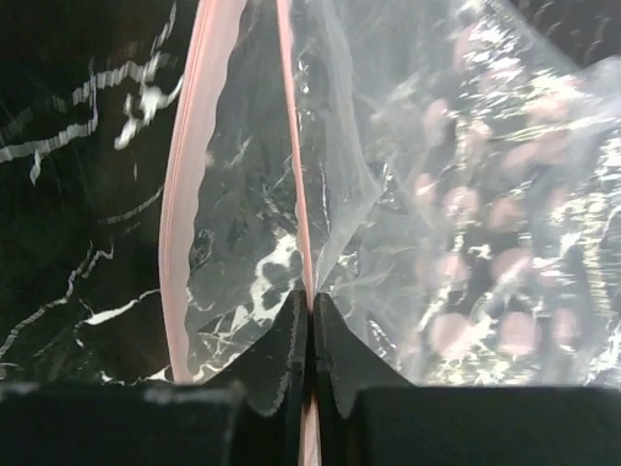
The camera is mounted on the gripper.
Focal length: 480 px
farther one between the spot at pixel (164, 298) and the spot at pixel (298, 19):
the spot at pixel (298, 19)
more remote of the spot at pixel (475, 107) and the spot at pixel (268, 191):
the spot at pixel (475, 107)
the spot at pixel (506, 137) rearward offset from the spot at pixel (260, 459):
25.9 centimeters
lens-to-spot at pixel (467, 240) distance:
29.4 centimeters
the spot at pixel (298, 19)–the spot at pixel (260, 459) distance:
21.6 centimeters
the spot at pixel (268, 191) to the spot at pixel (164, 298) straight line:
6.5 centimeters
